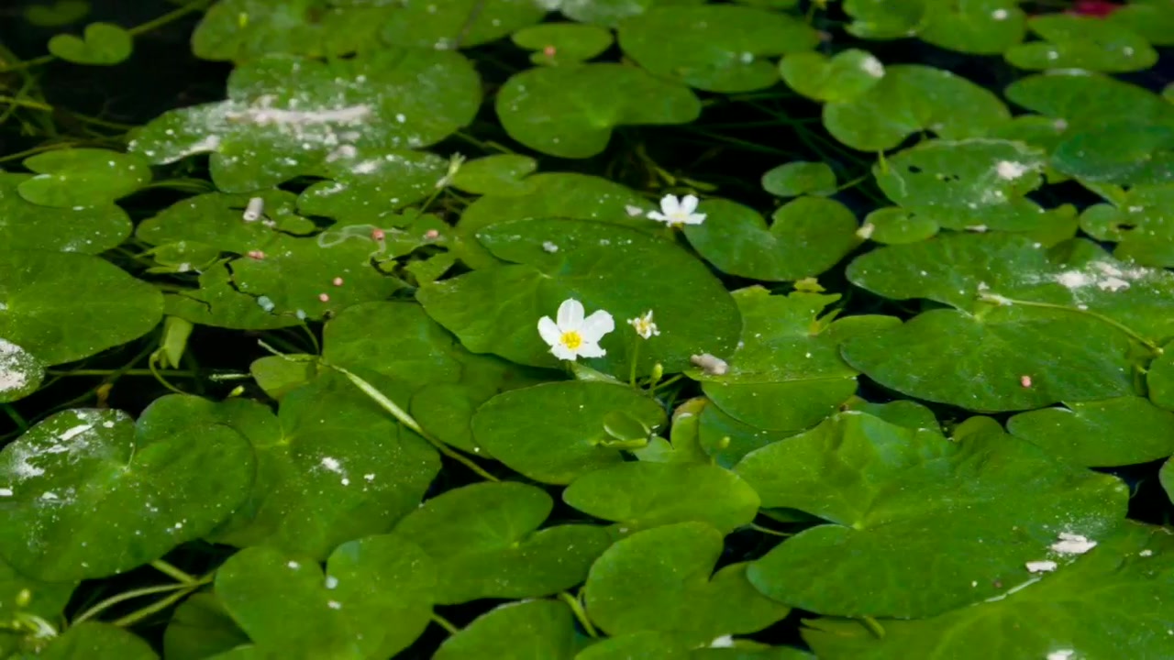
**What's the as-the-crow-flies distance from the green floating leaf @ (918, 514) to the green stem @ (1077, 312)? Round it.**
About 0.09 m.

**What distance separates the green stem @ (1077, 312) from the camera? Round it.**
About 0.42 m.

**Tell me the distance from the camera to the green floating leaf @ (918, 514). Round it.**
About 0.36 m.

